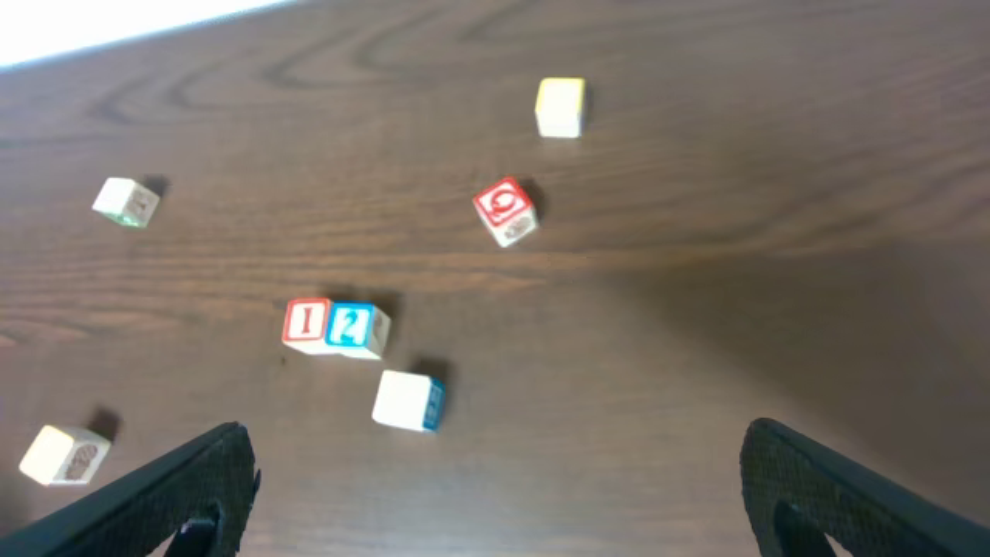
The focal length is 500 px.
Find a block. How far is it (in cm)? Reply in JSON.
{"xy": [410, 393], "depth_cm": 29.6}
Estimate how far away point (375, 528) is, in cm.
30.1
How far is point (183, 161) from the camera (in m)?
0.456
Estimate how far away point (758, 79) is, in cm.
36.3
